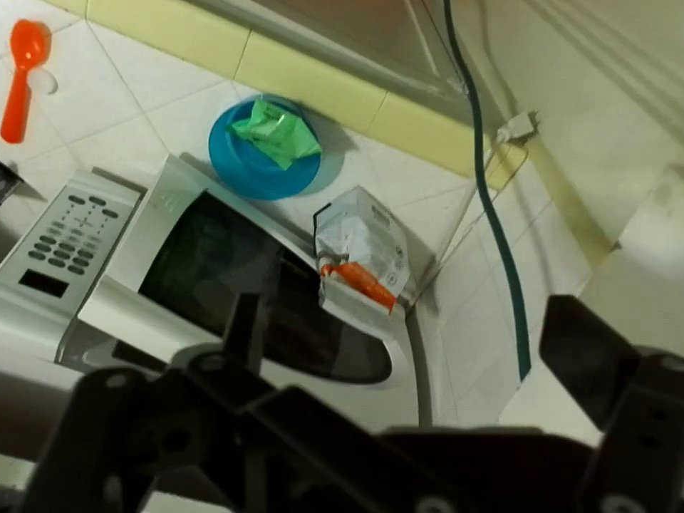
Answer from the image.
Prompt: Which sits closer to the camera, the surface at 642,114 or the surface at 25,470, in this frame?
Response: The surface at 25,470.

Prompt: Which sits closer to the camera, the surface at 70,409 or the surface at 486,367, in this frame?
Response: The surface at 70,409.

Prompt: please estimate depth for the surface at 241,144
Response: 0.578 meters.

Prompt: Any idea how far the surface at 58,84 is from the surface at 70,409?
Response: 0.560 meters.

